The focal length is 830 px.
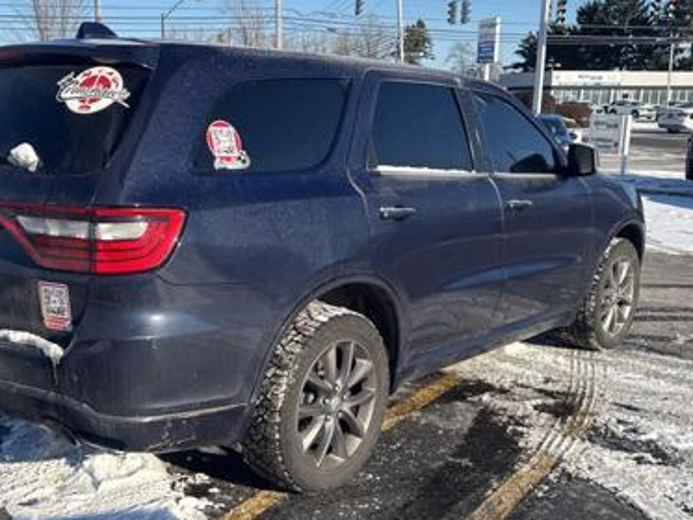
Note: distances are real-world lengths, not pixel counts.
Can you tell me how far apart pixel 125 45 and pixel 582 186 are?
331 centimetres

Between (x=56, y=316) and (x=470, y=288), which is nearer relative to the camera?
(x=56, y=316)

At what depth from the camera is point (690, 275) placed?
362 inches

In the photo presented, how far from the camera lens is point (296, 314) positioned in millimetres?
3275

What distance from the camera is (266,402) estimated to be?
323cm

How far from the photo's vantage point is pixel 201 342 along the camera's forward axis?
2893 mm

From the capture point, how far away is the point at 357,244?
11.4 ft

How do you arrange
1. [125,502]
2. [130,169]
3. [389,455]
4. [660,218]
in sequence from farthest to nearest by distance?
[660,218], [389,455], [125,502], [130,169]

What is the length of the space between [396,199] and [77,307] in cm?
156

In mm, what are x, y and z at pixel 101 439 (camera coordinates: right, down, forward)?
(-861, 629, 2804)

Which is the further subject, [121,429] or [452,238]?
[452,238]

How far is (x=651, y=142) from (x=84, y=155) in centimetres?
4482

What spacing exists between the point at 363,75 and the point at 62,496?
2266 millimetres

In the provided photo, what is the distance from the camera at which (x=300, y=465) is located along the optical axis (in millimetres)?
3368

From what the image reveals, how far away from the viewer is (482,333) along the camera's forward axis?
4521 mm

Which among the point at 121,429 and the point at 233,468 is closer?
the point at 121,429

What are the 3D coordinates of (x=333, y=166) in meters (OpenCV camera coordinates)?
(-0.06, -0.39, 3.49)

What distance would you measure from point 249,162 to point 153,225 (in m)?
0.55

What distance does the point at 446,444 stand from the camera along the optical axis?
13.7 feet

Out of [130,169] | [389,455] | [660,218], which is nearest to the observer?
[130,169]

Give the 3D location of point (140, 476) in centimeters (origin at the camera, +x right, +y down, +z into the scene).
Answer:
(-91, 96, 353)

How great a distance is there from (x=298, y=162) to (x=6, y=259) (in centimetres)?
120

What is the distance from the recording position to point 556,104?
65.0 meters
